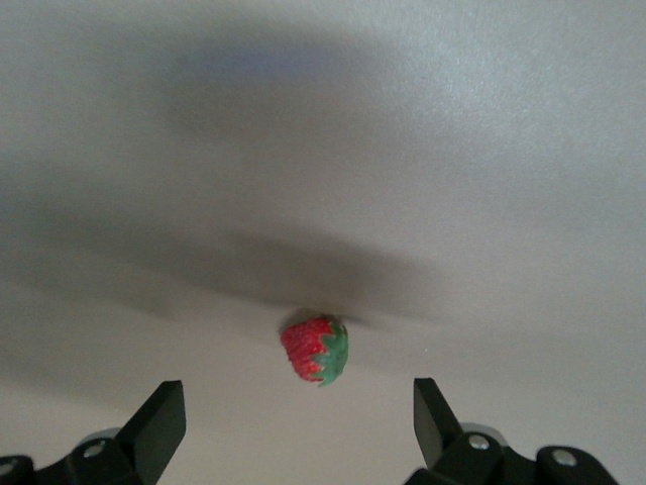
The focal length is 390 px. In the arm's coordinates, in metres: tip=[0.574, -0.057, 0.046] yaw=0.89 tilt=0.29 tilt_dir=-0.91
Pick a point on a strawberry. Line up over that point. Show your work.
Strawberry: pixel (315, 344)
Spot straight below the gripper: (305, 349)
Gap right in the image ≈ 0.005 m
Gap up in the image ≈ 0.003 m
Image right, in the arm's axes = (cos(yaw), sin(yaw)) = (cos(0.89), sin(0.89)) = (0.629, 0.777)
Image up, in the arm's axes = (-sin(yaw), cos(yaw)) = (-0.777, 0.629)
Move = gap right × image right + gap up × image up = 0.005 × (0.629, 0.777) + 0.003 × (-0.777, 0.629) = (0.001, 0.006) m
New position = tip + move = (0.574, -0.057) + (0.001, 0.006) = (0.575, -0.051) m
Length of the move = √(0.001² + 0.006²) = 0.006 m
Lined up already (within 0.02 m)? 0.006 < 0.02, so yes
